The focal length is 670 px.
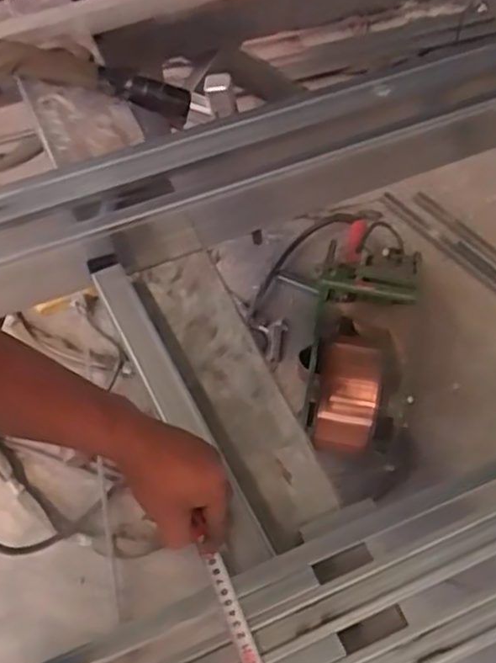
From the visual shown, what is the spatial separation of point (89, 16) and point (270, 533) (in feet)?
3.305

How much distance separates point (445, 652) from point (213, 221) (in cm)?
58.2

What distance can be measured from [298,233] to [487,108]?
3.175ft

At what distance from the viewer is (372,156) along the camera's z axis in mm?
925

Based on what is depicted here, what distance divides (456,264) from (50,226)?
4.153 ft

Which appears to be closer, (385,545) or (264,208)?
(385,545)

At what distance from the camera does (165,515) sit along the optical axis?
1.816 feet

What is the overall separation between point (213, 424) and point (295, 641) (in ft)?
0.861

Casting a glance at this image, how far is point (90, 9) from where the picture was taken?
124.5cm

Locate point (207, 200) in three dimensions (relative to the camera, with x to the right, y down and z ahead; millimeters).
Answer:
(-54, -169, 877)

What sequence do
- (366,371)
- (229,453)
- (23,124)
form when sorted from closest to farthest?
(229,453) → (366,371) → (23,124)

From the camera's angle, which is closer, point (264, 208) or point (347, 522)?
point (347, 522)

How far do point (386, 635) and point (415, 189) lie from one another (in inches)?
65.08

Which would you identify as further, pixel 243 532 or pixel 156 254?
pixel 156 254

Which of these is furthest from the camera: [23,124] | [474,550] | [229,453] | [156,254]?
[23,124]

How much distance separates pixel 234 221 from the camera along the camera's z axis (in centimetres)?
93.7

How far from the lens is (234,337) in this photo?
2.735 feet

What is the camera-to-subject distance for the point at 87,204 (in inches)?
37.49

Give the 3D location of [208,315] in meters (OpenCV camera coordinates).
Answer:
(-0.051, -0.020, 0.853)

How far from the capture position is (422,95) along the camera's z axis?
1043 millimetres

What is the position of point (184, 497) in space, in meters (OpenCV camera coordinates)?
(-0.053, 0.139, 0.557)

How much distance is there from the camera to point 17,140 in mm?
2133

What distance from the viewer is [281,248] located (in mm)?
1931
